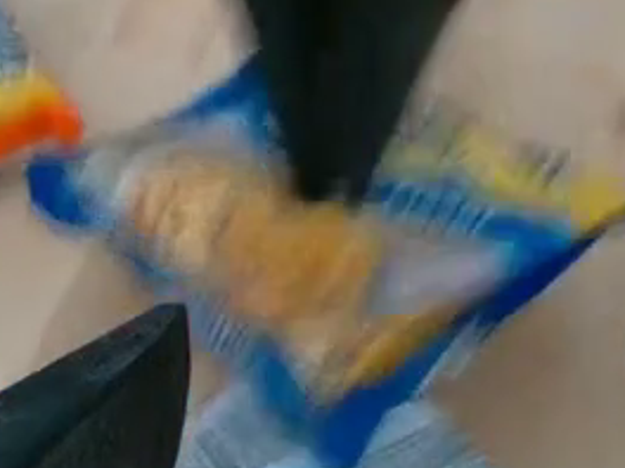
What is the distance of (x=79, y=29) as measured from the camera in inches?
12.44

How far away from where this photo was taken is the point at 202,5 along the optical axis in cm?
32.1

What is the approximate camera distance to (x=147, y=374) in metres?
0.090

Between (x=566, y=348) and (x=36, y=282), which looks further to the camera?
(x=36, y=282)

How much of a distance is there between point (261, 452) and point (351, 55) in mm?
90

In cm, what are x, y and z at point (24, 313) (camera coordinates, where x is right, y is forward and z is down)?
(-8.9, 24.2, 2.4)

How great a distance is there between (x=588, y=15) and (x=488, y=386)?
16.9 centimetres

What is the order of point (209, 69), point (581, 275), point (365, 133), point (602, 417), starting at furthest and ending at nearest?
1. point (209, 69)
2. point (581, 275)
3. point (602, 417)
4. point (365, 133)

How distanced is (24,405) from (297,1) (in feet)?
0.261

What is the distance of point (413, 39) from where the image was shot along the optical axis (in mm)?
123

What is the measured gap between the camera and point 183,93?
29.2 centimetres

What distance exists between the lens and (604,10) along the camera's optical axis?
0.304 metres

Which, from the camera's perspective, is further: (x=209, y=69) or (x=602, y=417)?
(x=209, y=69)

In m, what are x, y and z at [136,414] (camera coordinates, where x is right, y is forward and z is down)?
(-0.020, 0.087, 0.020)

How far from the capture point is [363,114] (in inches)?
5.06

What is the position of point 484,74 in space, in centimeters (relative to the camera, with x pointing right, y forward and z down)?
(6.6, 28.9, -6.1)

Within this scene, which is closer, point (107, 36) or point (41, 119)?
point (41, 119)

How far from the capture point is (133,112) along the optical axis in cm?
28.8

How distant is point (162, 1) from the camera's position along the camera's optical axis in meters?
0.323

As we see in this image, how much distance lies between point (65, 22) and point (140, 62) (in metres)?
0.044

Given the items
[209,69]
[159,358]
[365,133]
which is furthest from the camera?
[209,69]

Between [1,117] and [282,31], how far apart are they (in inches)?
6.33

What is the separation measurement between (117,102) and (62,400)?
0.752 ft
